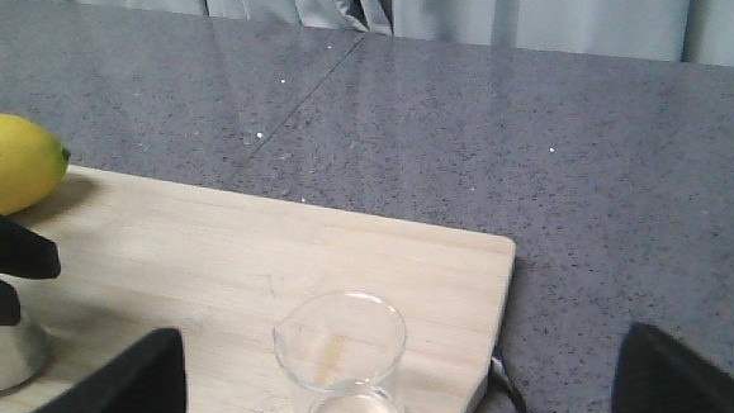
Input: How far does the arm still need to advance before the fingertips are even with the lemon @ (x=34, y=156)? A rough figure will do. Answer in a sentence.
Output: Moving straight along its axis, the tool tip reaches the level of the lemon @ (x=34, y=156) after 26 centimetres.
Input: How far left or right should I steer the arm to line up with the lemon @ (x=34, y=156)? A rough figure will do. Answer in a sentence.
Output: To be in line with the lemon @ (x=34, y=156), the fingertips should slide 22 centimetres to the left.
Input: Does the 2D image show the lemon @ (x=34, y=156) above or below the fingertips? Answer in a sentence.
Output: The lemon @ (x=34, y=156) appears above the fingertips in the 2D image.
